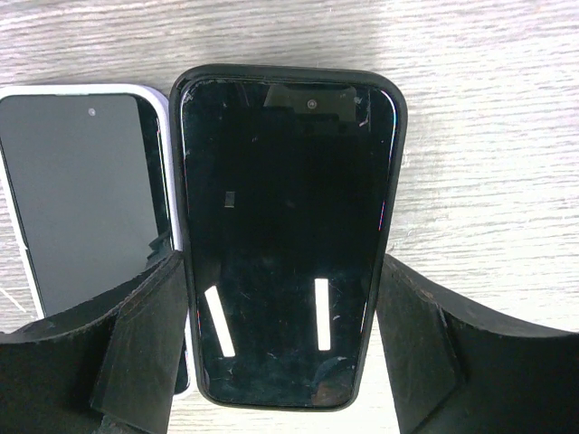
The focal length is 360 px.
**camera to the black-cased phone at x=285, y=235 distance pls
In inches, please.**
5.1 in

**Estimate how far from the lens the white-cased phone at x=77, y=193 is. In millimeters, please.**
148 mm

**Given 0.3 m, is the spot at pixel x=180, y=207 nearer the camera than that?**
yes

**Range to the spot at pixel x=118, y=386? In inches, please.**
3.2 in

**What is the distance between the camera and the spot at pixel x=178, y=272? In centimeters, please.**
12.7 cm

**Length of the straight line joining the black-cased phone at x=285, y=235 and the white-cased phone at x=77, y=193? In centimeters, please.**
9.2 cm

